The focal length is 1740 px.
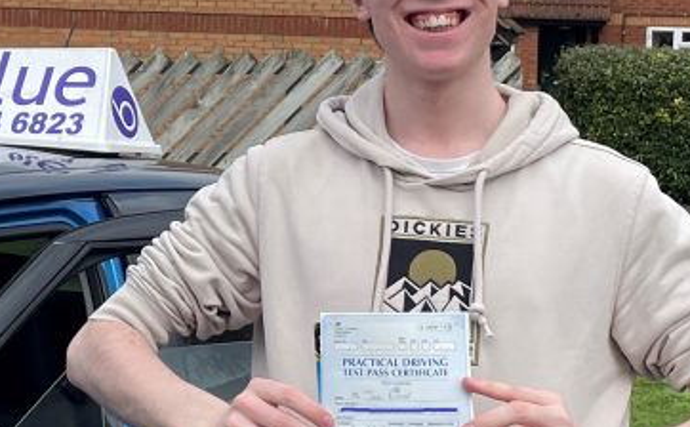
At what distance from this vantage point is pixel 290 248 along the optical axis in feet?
6.88

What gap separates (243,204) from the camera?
7.09ft

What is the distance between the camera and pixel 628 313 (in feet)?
6.77

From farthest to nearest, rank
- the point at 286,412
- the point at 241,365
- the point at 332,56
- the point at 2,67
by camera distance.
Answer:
1. the point at 332,56
2. the point at 2,67
3. the point at 241,365
4. the point at 286,412

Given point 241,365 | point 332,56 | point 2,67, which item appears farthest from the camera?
point 332,56

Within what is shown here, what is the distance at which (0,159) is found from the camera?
3486 millimetres

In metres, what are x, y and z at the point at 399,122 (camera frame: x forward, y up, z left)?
(2.13, 0.11, -0.07)

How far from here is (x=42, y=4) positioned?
20811mm

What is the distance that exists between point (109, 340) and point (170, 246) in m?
0.15

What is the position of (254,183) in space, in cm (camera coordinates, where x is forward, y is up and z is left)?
(217, 4, 11)

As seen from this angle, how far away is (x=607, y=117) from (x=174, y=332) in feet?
69.9

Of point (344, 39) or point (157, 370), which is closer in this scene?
point (157, 370)

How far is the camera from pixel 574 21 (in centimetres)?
3849

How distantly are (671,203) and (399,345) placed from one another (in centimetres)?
46

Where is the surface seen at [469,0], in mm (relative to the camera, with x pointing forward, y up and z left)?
(2084, 250, -146)

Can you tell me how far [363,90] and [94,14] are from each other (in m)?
18.9

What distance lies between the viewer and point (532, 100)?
2200 millimetres

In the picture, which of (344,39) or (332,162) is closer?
(332,162)

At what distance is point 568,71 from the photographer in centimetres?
2374

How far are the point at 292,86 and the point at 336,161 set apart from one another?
16.3 metres

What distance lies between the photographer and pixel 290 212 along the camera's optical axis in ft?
6.92

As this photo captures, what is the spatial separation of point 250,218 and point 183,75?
17.0 m

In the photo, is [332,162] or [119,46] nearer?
[332,162]
